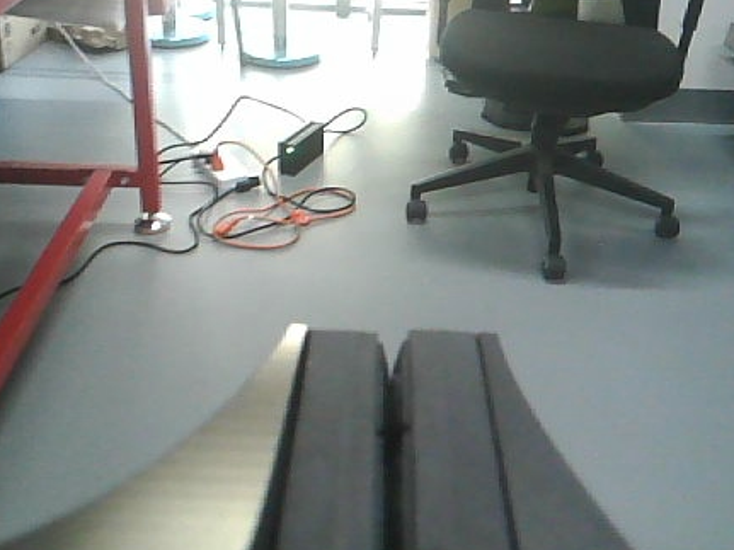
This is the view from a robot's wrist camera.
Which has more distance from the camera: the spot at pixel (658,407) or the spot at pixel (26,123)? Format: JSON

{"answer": "spot at pixel (26,123)"}

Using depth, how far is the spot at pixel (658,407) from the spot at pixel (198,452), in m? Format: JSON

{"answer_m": 1.44}

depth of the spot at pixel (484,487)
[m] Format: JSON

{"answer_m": 0.09}

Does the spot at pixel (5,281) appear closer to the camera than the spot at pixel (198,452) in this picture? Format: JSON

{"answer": false}

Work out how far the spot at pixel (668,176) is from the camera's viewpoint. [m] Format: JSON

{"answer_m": 2.22}

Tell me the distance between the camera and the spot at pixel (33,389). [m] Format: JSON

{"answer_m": 1.40}

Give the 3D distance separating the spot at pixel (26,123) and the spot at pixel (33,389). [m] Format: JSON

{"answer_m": 1.16}

